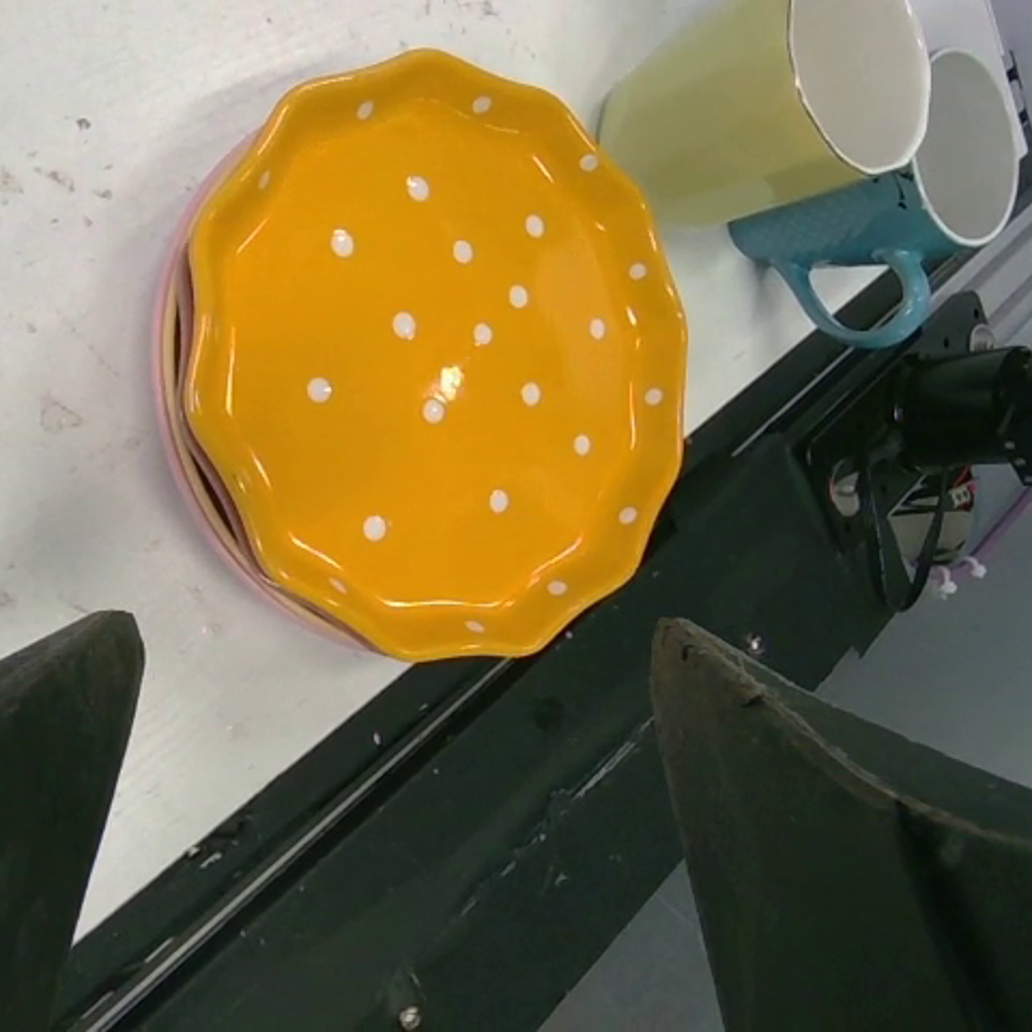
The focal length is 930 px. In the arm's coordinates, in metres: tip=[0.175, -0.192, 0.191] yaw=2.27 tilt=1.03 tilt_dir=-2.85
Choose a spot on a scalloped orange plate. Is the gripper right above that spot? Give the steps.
Scalloped orange plate: pixel (439, 349)
Where the gripper would land: (108, 589)
Offset right in the image ≈ 0.095 m
Offset up in the image ≈ 0.081 m
Image right, in the arm's axes = (cos(yaw), sin(yaw)) = (cos(2.27), sin(2.27)) = (-0.644, 0.765)
Image up, in the arm's axes = (-sin(yaw), cos(yaw)) = (-0.765, -0.644)
Move = offset right × image right + offset up × image up = 0.095 × (-0.644, 0.765) + 0.081 × (-0.765, -0.644) = (-0.123, 0.021) m
New position = tip + move = (0.175, -0.192) + (-0.123, 0.021) = (0.052, -0.171) m
Length of the move = √((-0.123)² + 0.021²) = 0.125 m
Lined up (within 0.02 m)? 0.125 ≥ 0.02, so no
